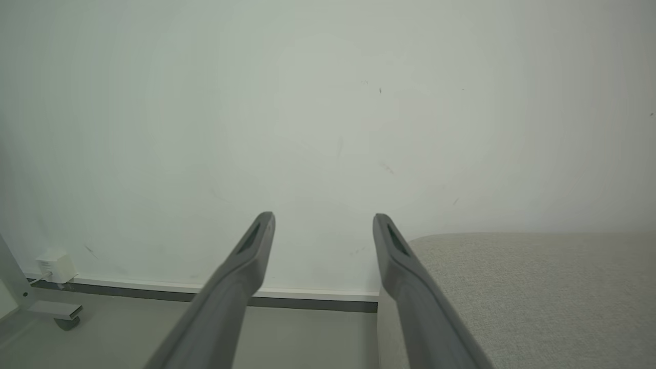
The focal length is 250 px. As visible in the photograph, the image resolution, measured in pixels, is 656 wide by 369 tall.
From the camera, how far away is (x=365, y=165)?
1.870 feet

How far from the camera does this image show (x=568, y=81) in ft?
1.492

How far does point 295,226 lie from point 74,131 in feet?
2.029

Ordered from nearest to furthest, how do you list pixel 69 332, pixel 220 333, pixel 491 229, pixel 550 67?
pixel 220 333, pixel 550 67, pixel 491 229, pixel 69 332

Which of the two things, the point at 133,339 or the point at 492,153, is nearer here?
the point at 492,153

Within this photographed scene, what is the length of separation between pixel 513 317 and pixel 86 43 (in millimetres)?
931

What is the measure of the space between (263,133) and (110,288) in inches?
30.13

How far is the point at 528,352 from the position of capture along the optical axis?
0.793ft

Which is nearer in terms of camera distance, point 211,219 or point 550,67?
point 550,67

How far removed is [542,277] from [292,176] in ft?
1.606

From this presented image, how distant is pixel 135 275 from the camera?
792mm

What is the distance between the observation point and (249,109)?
55.1 cm

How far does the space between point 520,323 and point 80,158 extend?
987 millimetres

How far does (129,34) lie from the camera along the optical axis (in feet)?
1.697

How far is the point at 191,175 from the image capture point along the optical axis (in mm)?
630

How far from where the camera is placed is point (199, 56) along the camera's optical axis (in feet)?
1.705

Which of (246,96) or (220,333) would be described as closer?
(220,333)

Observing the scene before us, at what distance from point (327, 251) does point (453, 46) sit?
52.9cm

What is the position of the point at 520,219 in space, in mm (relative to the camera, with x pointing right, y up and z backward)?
(453, -37, -577)

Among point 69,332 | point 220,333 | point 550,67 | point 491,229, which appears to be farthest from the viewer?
point 69,332

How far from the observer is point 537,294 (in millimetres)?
297

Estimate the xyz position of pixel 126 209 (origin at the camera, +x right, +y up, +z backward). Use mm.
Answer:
(-562, -17, -694)

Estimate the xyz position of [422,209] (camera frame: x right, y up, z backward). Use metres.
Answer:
(0.228, -0.014, -0.597)
